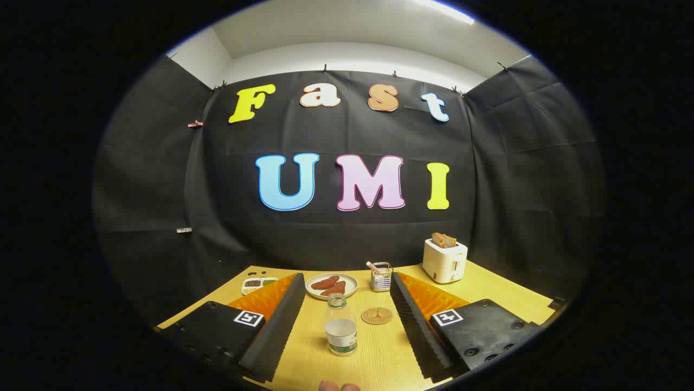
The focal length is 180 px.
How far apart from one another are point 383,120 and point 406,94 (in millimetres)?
342

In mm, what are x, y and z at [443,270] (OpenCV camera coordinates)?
(341, 290, 560)

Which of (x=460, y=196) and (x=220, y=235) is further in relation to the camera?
(x=460, y=196)

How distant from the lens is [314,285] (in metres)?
0.611

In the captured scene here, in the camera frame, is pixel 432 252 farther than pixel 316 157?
No

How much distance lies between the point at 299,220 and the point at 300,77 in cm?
99.5

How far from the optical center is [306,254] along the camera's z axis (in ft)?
2.639

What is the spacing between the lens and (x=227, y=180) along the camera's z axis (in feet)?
2.432

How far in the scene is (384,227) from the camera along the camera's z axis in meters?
0.865

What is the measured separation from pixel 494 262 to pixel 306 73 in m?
1.867

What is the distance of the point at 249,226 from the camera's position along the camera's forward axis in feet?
2.499

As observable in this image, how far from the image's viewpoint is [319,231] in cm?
81.5

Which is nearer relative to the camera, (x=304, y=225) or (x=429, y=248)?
(x=429, y=248)

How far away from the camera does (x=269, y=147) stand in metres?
0.779

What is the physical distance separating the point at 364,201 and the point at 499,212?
0.885 m

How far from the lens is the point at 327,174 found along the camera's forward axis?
2.705 feet

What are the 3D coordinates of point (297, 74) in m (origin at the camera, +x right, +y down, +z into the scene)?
(-0.345, -0.932, 0.799)
